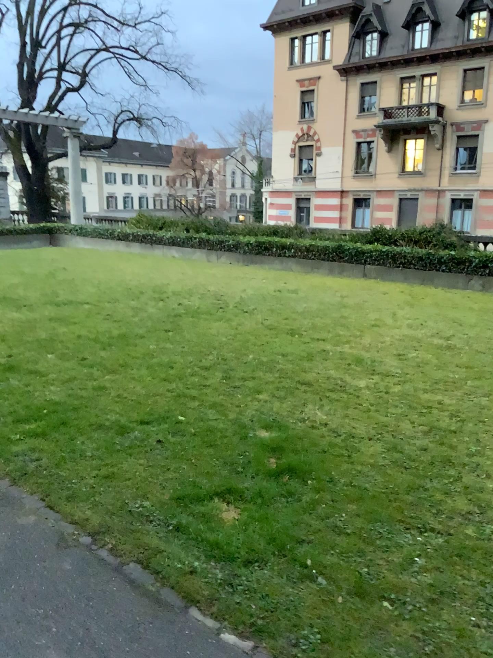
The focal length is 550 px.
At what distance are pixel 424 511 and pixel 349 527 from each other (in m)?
0.41

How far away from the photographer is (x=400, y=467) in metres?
3.13

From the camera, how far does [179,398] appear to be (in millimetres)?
4238

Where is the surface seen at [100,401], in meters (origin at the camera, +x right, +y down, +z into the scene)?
(-1.11, 0.60, 4.16)

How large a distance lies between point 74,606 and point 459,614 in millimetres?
1434

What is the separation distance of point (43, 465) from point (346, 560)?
1830 millimetres

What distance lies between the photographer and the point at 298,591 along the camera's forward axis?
7.03 ft

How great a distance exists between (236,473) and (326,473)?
50 cm

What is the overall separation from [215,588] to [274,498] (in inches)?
27.9

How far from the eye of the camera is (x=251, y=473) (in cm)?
307

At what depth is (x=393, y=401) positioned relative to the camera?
416 cm

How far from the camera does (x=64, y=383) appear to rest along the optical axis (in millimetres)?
4527

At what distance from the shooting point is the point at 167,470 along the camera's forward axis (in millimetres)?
3119

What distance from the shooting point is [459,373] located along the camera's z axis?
191 inches

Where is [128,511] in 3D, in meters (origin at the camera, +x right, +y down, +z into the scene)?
(-0.58, 0.94, 2.70)

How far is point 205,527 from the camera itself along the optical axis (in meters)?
2.57

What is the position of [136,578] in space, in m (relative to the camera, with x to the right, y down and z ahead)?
(-0.45, 1.05, 2.23)
